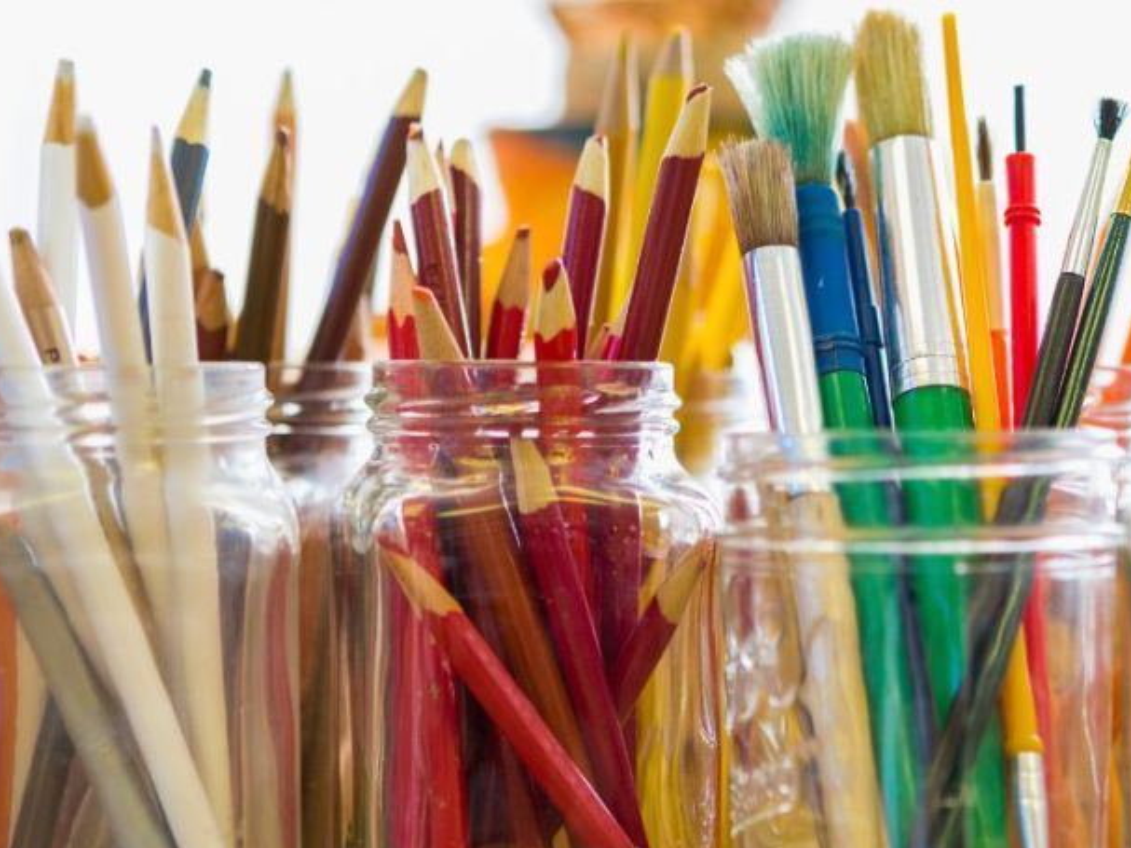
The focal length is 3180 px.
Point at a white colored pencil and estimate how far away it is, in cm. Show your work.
Pixel: (185, 485)
Edges: (155, 131), (224, 847)
Size in pixels = sqrt((224 - 155)^2 + (847 - 131)^2) = 719 px
Physical size ≈ 15.0 cm
Distance = focal length * physical size / size in pixels = 3180 * 15.0 / 719 = 66.3 cm
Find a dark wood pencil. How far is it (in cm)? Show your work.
Pixel: (367, 226)
Edges: (317, 364), (418, 69)
Size in pixels = sqrt((418 - 317)^2 + (364 - 69)^2) = 312 px
Physical size ≈ 7.1 cm
Distance = focal length * physical size / size in pixels = 3180 * 7.1 / 312 = 72.4 cm
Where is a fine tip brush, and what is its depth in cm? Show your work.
Pixel: (1074, 278)
Edges: (1035, 427), (1111, 97)
Size in pixels = sqrt((1111 - 1035)^2 + (427 - 97)^2) = 339 px
Physical size ≈ 7.0 cm
Distance = focal length * physical size / size in pixels = 3180 * 7.0 / 339 = 65.7 cm
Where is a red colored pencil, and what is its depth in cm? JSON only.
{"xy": [440, 757], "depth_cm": 66.1}
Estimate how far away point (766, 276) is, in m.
0.652
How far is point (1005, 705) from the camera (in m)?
0.631
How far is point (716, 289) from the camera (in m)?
0.817
